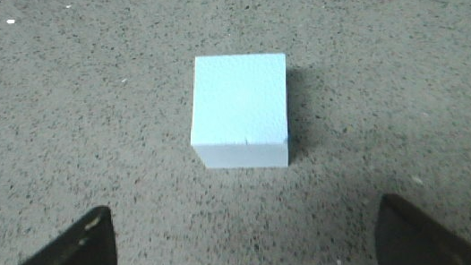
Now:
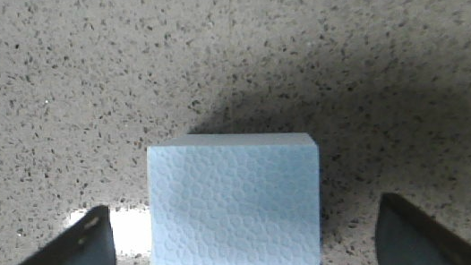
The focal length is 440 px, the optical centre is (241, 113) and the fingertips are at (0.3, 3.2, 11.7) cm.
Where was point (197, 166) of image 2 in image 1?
[221, 64]
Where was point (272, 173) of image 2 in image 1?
[260, 67]
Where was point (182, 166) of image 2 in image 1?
[212, 65]
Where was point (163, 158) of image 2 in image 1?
[202, 61]
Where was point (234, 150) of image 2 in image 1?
[241, 57]
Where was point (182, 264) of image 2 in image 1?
[210, 113]
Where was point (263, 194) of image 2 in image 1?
[255, 77]
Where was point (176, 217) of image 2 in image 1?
[208, 88]
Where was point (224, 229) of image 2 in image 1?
[234, 94]
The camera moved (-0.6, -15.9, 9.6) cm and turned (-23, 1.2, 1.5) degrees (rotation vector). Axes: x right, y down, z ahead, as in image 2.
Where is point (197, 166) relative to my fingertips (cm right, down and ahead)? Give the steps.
In image 1: (221, 64)
Lens distortion: small
Without the rotation = (221, 64) rotated by (23, -1.2, -1.5) degrees = (204, -134)
Parallax in y = -134 - 166 = -300 px
Pixels from centre = -134 - 113 = -247 px
Depth = (focal length · move down - pixels from centre · move ahead) / parallax = (440 · (-15.9) - (-247) · 9.6) / (-300) = (-6996 - (-2371.2)) / (-300) = -4624.8 / (-300) = 15.4 cm
Right of the camera = (x - centre x) · depth / focal length = (197 - 241) · 15.4 / 440 = -1.5 cm
Down from the camera = (y - centre y) · depth / focal length = (166 - 113) · 15.4 / 440 = 1.9 cm
From the fingertips = (right, down, depth) - fingertips = (-1.5, 1.9, 15.4) - (0.3, 3.2, 11.7) = (-1.8, -1.3, 3.7) cm
Between the fingers? no
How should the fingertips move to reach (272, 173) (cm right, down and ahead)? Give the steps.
In image 1: (260, 67)
Lens distortion: small
Without the rotation = (260, 67) rotated by (23, -1.2, -1.5) degrees = (249, -131)
Parallax in y = -131 - 173 = -304 px
Pixels from centre = -131 - 113 = -244 px
Depth = (focal length · move down - pixels from centre · move ahead) / parallax = (440 · (-15.9) - (-244) · 9.6) / (-304) = (-6996 - (-2342.4)) / (-304) = -4653.6 / (-304) = 15.3 cm
Right of the camera = (x - centre x) · depth / focal length = (272 - 241) · 15.3 / 440 = 1.1 cm
Down from the camera = (y - centre y) · depth / focal length = (173 - 113) · 15.3 / 440 = 2.1 cm
From the fingertips = (right, down, depth) - fingertips = (1.1, 2.1, 15.3) - (0.3, 3.2, 11.7) = (0.8, -1.1, 3.6) cm
Between the fingers? no
